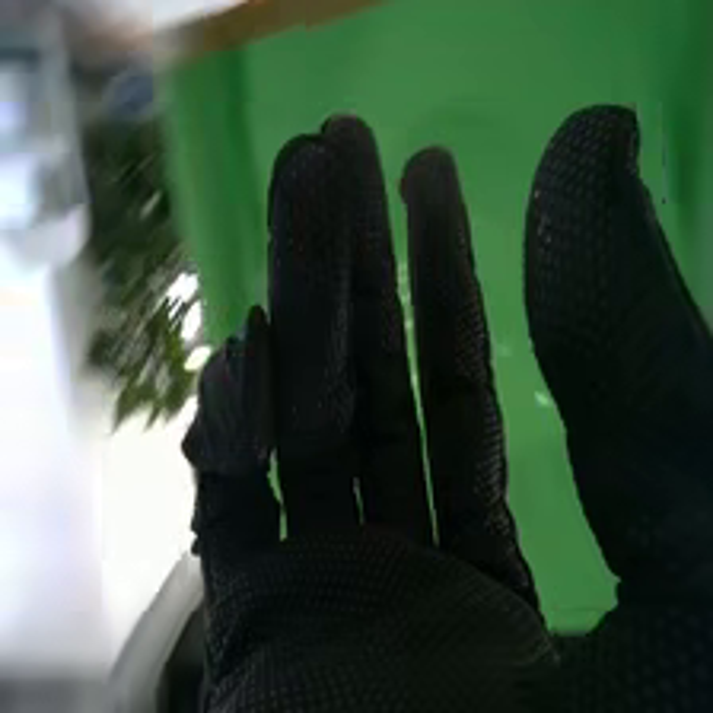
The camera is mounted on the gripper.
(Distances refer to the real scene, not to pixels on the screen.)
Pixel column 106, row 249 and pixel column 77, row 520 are 100 cm apart.
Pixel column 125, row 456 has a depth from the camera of 254 cm.
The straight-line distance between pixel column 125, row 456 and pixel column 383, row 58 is 243 cm.
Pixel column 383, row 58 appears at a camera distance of 111 cm.
